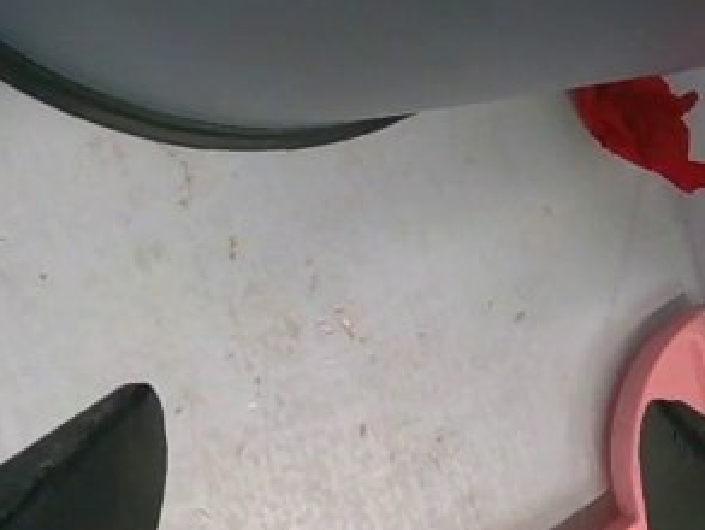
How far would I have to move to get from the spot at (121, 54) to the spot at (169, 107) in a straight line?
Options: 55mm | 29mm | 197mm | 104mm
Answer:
29mm
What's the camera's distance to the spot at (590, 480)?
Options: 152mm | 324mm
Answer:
324mm
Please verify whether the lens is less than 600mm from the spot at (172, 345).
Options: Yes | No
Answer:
Yes
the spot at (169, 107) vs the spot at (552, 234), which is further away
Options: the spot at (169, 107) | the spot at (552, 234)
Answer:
the spot at (552, 234)
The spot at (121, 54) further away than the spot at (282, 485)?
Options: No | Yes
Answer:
No
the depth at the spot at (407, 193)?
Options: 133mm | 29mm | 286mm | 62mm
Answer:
286mm
